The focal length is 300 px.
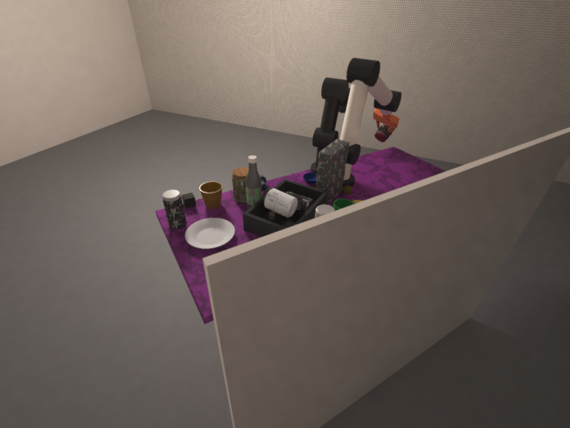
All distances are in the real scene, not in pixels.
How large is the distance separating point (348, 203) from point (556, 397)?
4.366ft

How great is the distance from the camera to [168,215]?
108.0 cm

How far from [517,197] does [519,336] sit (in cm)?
100.0

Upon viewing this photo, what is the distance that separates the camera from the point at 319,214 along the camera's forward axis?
1.020 metres

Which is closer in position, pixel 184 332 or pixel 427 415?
pixel 427 415

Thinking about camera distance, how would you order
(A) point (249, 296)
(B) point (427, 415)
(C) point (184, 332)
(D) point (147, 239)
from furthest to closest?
(D) point (147, 239) > (C) point (184, 332) > (B) point (427, 415) > (A) point (249, 296)

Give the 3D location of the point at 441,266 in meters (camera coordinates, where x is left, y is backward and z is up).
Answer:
(-0.526, -1.025, -0.176)

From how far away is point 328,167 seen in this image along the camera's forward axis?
1.167m

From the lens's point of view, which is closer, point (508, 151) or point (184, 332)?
point (508, 151)

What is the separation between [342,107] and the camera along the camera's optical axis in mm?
1653

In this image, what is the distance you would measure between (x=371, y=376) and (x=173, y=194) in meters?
1.076

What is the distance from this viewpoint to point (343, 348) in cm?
94.1

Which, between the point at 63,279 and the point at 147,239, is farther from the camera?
the point at 147,239

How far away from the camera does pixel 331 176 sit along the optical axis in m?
1.199

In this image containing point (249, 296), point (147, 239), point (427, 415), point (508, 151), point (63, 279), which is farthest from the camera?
point (147, 239)

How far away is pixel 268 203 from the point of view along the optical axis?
1.089 metres

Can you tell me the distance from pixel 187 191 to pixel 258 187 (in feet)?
5.765

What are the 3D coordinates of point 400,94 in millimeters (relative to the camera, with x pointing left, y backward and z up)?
(-546, -1435, 562)

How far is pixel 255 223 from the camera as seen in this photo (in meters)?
1.075

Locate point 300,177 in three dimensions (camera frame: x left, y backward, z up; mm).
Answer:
(-73, -1462, 173)

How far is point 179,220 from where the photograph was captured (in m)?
1.098

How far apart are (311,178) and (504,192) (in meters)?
0.753

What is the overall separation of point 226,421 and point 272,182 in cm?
103.4
